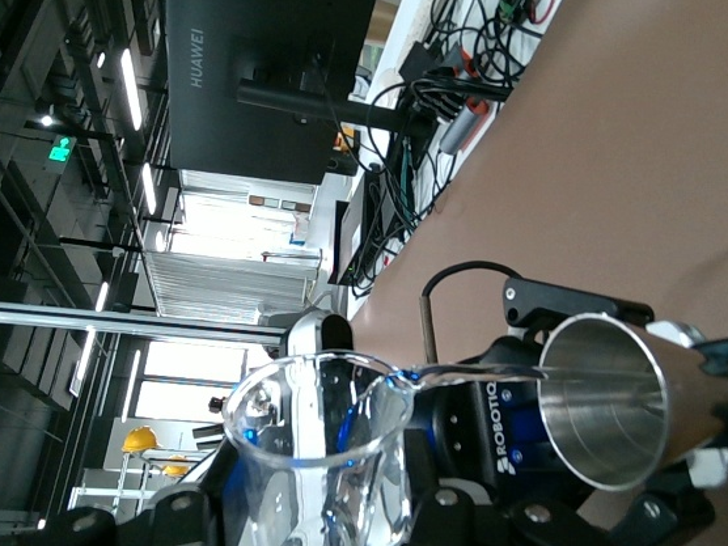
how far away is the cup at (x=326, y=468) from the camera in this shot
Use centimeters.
12.4

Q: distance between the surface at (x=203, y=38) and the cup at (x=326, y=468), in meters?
0.849

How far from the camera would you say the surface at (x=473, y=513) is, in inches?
4.4

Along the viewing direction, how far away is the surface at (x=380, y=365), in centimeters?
15.7

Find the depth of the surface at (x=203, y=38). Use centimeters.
81.3

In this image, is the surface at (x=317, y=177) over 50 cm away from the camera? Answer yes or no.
Yes.

